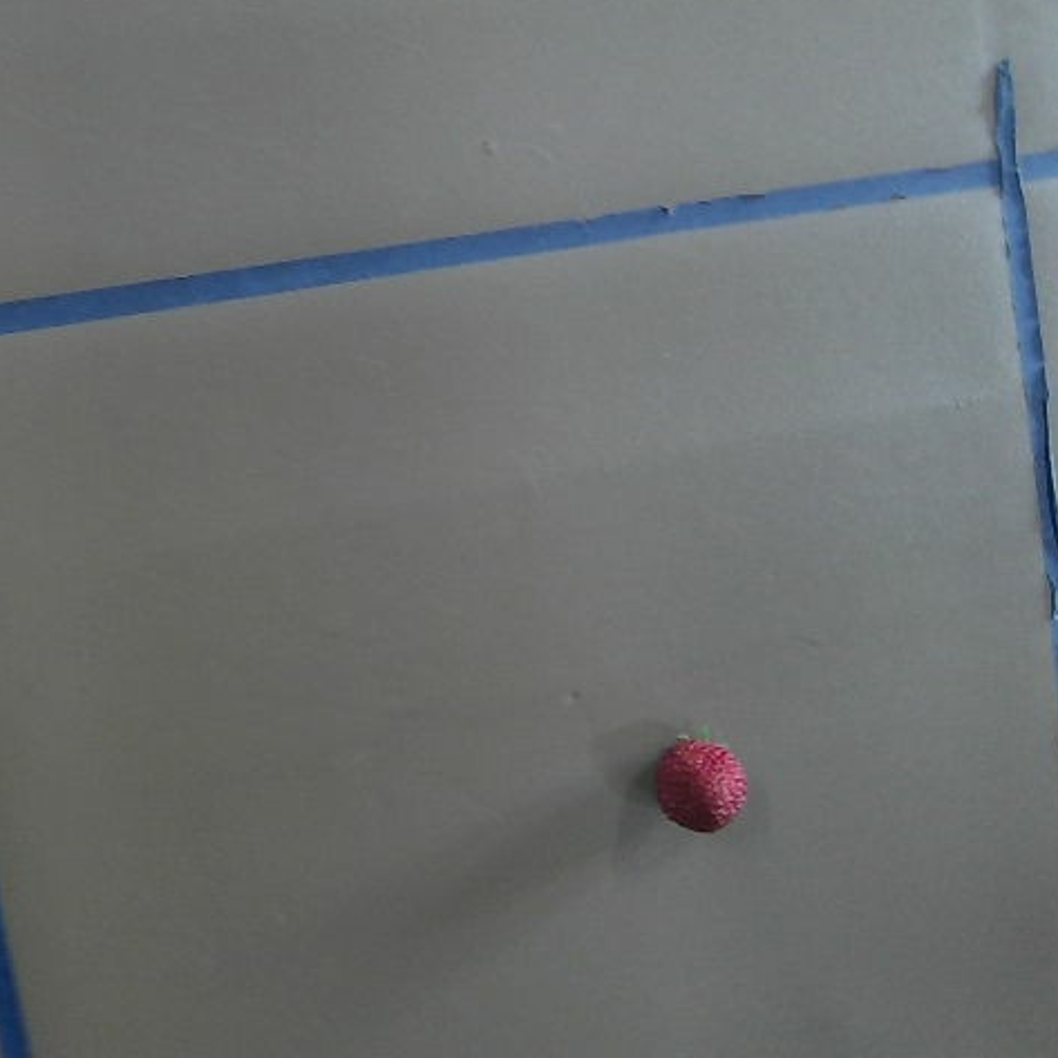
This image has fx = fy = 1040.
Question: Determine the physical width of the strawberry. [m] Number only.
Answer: 0.029

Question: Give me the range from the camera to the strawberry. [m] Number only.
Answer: 0.346

